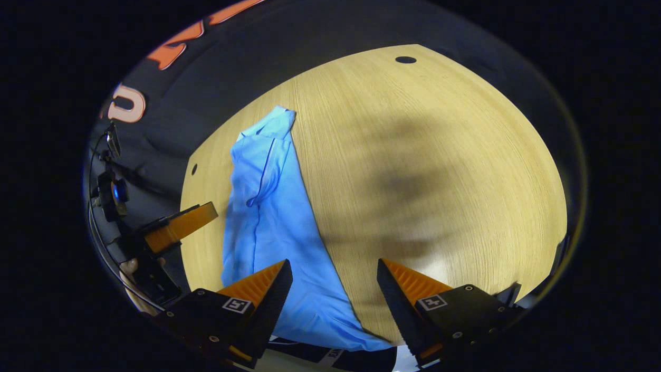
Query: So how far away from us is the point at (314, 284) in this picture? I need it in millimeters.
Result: 189
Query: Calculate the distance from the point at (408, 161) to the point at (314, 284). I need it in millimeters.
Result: 219
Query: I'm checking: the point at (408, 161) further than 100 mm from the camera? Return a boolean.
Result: True
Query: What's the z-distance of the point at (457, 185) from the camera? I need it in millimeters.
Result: 160
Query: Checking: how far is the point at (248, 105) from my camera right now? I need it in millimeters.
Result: 479
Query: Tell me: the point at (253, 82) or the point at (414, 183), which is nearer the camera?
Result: point at (414, 183)
